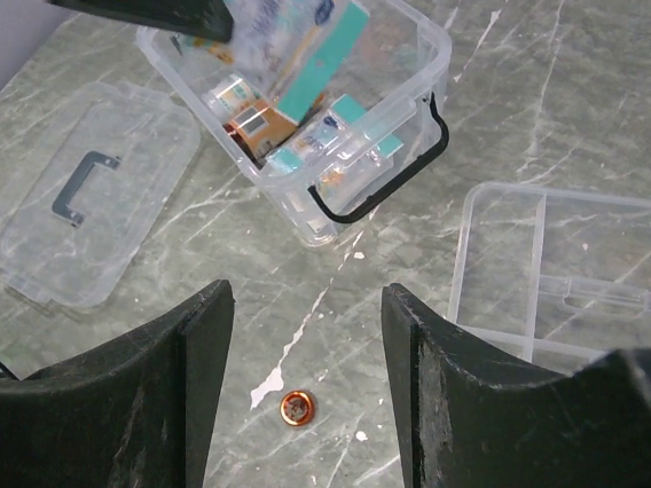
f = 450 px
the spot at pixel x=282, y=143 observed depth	42.0 cm
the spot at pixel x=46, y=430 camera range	5.1 cm
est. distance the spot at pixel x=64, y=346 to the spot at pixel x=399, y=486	31.6 cm
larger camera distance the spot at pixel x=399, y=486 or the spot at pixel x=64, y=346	The spot at pixel x=64, y=346
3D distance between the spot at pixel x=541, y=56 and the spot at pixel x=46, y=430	47.8 cm
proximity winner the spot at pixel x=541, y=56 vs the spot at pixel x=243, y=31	The spot at pixel x=243, y=31
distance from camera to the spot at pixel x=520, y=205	37.2 cm
